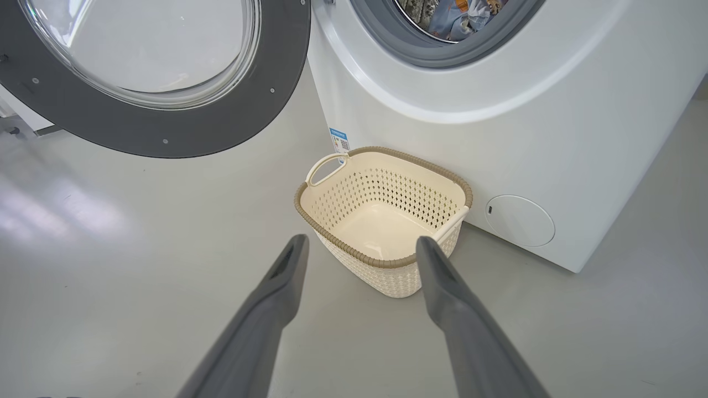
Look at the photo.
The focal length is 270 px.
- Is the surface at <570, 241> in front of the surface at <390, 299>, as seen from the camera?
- Yep.
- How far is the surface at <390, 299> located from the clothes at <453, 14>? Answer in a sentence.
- The segment joining the surface at <390, 299> and the clothes at <453, 14> has a length of 0.450 m.
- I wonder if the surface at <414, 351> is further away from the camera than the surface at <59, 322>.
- Nope.
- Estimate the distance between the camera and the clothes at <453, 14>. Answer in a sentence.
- Measured from the camera, the clothes at <453, 14> are 0.397 m away.
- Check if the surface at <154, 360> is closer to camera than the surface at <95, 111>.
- Nope.
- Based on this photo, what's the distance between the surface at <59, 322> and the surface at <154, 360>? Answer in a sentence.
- Going straight from the surface at <59, 322> to the surface at <154, 360> covers 0.308 m.
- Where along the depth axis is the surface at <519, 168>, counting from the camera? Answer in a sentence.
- The range from the camera to the surface at <519, 168> is 0.354 m.
